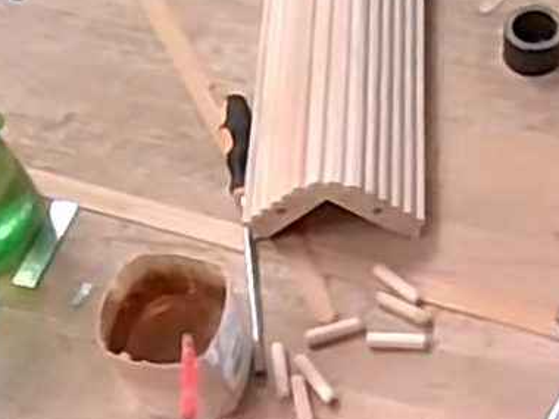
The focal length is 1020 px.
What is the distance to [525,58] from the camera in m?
0.786

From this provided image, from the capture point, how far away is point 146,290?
2.191 feet

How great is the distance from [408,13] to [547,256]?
22.1 centimetres

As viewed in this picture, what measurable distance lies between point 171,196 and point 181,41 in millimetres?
152

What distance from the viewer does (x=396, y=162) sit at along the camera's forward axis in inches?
28.19

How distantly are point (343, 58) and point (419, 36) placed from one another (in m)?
0.078

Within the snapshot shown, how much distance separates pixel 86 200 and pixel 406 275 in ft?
0.829

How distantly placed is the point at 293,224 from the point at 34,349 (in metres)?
0.202

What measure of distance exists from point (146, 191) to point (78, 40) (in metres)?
0.172

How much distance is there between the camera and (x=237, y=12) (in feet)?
2.859

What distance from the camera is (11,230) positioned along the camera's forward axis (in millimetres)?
779

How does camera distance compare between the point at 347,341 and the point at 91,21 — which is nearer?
the point at 347,341

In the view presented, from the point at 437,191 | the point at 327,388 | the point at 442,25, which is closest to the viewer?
the point at 327,388

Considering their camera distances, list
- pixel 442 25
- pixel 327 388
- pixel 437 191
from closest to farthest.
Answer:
pixel 327 388 → pixel 437 191 → pixel 442 25

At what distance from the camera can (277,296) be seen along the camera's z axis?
714 mm

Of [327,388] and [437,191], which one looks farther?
[437,191]

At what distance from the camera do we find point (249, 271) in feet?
2.392

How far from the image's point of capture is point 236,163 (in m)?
0.769

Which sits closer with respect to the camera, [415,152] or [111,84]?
[415,152]

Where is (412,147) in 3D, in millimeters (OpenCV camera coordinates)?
(95, -44, 729)

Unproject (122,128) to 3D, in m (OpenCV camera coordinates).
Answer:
(-0.122, -0.063, 0.826)

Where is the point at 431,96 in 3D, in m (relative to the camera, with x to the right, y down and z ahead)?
(0.118, -0.087, 0.790)

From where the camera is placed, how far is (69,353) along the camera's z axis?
28.24 inches
